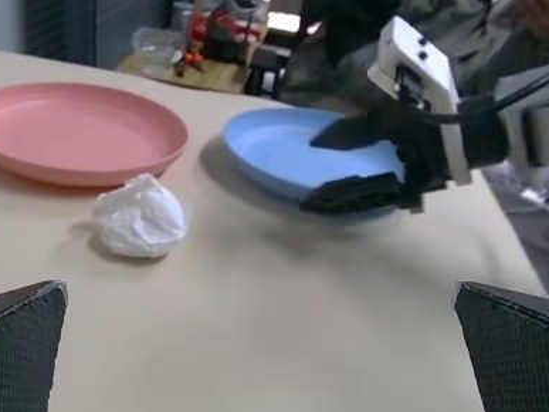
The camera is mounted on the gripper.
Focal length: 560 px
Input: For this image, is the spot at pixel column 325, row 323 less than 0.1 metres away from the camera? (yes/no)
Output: no
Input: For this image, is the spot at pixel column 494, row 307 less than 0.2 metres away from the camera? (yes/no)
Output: yes
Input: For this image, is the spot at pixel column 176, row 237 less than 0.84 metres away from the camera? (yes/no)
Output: yes
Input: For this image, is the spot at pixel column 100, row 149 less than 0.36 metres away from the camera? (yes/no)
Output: no
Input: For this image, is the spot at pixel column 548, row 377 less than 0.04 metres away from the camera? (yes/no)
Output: no
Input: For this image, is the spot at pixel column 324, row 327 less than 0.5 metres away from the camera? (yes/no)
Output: yes
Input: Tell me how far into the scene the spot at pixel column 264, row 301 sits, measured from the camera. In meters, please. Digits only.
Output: 0.348
